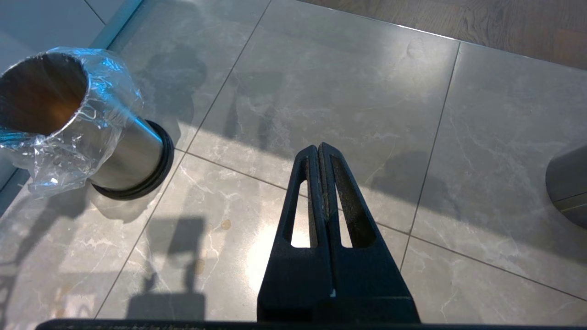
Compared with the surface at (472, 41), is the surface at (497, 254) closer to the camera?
yep
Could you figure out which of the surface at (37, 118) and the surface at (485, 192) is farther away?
the surface at (485, 192)
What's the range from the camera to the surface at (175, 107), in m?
0.83 m
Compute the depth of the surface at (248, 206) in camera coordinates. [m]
0.72 m
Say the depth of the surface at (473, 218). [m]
0.67 m
